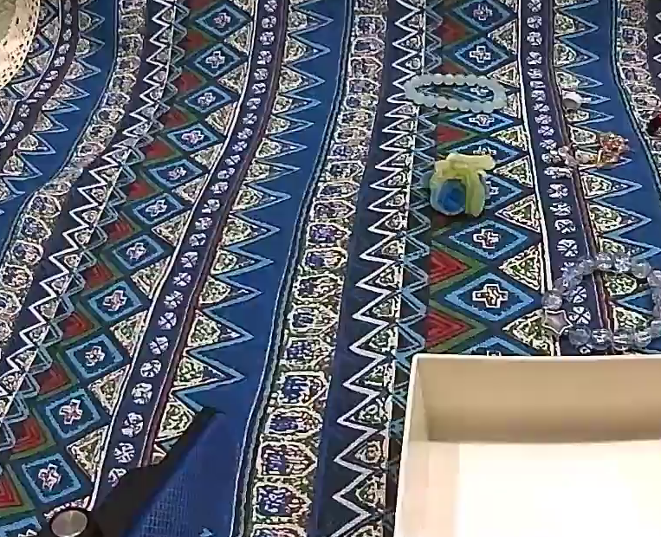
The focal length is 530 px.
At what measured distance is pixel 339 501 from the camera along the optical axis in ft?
0.63

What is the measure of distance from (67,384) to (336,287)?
0.15 meters

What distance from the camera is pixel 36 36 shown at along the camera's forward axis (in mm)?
427

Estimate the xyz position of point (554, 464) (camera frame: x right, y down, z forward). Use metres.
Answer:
(0.082, 0.076, 0.180)

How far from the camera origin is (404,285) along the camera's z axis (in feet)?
0.84

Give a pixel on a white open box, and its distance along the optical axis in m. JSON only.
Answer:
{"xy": [625, 383], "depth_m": 0.159}

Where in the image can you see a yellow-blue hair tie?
(458,183)

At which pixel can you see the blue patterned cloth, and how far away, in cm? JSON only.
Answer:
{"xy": [279, 131], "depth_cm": 36.3}

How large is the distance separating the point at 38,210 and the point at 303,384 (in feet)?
0.76

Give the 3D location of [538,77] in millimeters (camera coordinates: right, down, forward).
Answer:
(147, -141, 351)

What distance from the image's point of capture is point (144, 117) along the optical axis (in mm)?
393

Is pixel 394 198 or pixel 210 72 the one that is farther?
pixel 210 72

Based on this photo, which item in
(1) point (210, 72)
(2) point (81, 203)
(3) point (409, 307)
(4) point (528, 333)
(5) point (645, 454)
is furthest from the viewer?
(1) point (210, 72)

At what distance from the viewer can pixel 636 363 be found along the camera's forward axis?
0.15 m

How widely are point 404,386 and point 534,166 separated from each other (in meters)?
0.16

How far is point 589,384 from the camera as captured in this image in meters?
0.16

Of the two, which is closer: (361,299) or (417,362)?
(417,362)

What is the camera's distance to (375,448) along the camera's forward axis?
0.20 meters

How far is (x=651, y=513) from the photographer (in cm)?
15.7

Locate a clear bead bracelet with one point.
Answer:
(612,300)

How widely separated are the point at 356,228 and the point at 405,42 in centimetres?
17.4

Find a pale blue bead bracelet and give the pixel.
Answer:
(456,92)
